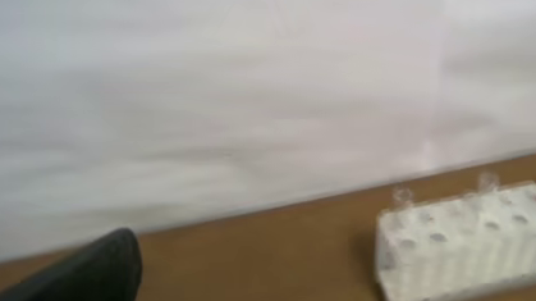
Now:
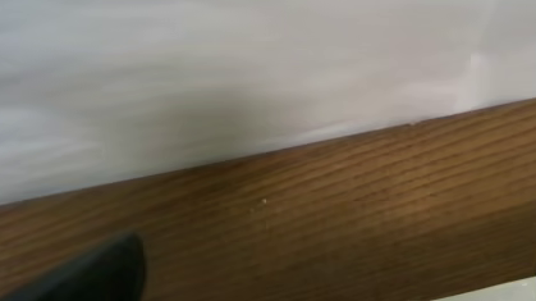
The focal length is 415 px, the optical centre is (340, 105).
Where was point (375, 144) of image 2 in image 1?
[387, 191]
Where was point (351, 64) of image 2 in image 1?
[374, 146]
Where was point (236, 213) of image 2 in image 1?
[319, 222]
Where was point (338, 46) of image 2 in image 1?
[369, 137]
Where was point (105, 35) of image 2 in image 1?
[276, 131]
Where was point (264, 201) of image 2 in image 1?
[333, 217]
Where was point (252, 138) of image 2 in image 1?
[324, 188]
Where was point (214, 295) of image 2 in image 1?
[315, 255]
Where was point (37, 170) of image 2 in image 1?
[219, 202]
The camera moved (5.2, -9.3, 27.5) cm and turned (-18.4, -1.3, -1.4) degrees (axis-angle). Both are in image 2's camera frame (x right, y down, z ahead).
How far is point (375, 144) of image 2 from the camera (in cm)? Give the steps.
Same point in image 1: (387, 191)
Lens distortion: small
Corrected for the turn = (387, 191) rotated by (18.4, 1.3, 1.4) degrees = (395, 58)
Parallax in y = 58 - 144 = -86 px
Pixels from centre = 58 - 105 = -47 px
Depth = (focal length * move down - pixels from centre * move ahead) / parallax = (415 * (-9.3) - (-47) * 27.5) / (-86) = (-3859.5 - (-1292.5)) / (-86) = -2567 / (-86) = 29.8 cm
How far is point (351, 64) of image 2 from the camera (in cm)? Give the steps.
Same point in image 1: (374, 146)
Lens distortion: small
Corrected for the turn = (374, 146) rotated by (18.4, 1.3, 1.4) degrees = (385, 12)
Parallax in y = 12 - 64 = -52 px
Pixels from centre = 12 - 105 = -93 px
Depth = (focal length * move down - pixels from centre * move ahead) / parallax = (415 * (-9.3) - (-93) * 27.5) / (-52) = (-3859.5 - (-2557.5)) / (-52) = -1302 / (-52) = 25.0 cm
